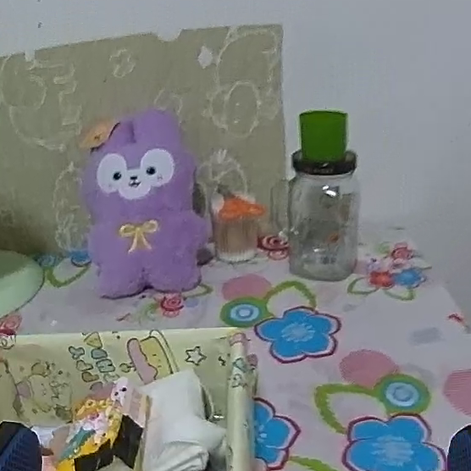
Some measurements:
If the two vertical halves of the frame changed places, would the purple plush bunny be found to the left of the centre line? -> no
Which half of the photo should I crop off to remove the purple plush bunny, left or right? -> left
